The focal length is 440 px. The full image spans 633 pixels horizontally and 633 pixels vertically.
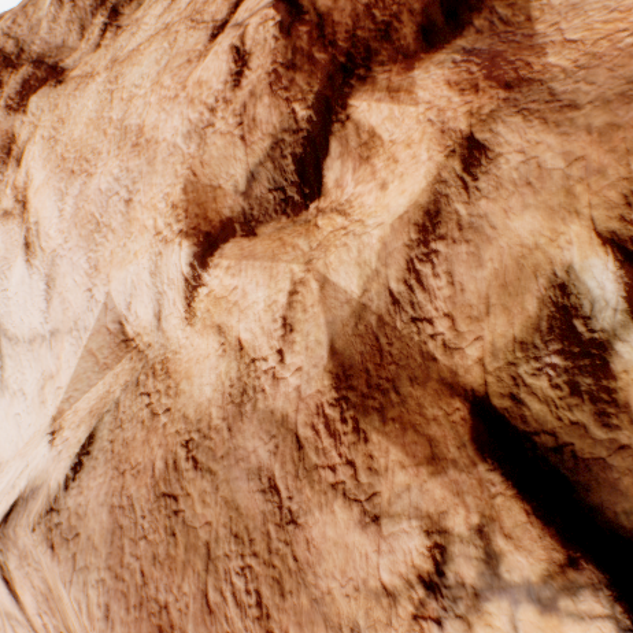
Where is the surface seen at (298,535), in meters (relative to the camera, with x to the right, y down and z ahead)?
(-0.09, 1.20, 2.38)

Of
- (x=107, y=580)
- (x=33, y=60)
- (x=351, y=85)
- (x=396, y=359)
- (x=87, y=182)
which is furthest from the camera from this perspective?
(x=33, y=60)

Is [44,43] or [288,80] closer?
[288,80]

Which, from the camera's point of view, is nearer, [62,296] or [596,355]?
[596,355]

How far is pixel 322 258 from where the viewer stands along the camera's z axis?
2.78 m

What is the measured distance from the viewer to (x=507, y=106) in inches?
95.6

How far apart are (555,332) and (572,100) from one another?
1.20 meters

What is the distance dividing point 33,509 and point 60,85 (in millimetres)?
5922

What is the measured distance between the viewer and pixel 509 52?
2.79 meters

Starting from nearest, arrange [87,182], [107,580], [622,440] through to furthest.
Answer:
[622,440], [107,580], [87,182]

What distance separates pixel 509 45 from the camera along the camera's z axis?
113 inches

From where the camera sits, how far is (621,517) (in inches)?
69.0

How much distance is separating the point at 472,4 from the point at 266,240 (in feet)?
7.62

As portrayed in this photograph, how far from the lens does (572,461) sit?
1.95 meters

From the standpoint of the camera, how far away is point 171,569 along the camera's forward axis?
2715mm

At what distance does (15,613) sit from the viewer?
380 centimetres

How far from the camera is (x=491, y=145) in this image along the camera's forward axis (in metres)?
2.31

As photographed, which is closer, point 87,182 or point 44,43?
point 87,182

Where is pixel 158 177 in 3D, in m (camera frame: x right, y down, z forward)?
(-1.36, -1.20, 3.99)

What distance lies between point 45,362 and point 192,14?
4.12 m

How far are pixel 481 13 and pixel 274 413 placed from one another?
3.23 metres

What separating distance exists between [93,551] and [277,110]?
11.0 ft

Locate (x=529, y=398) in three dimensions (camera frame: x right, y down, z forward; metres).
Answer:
(1.10, 0.42, 2.17)
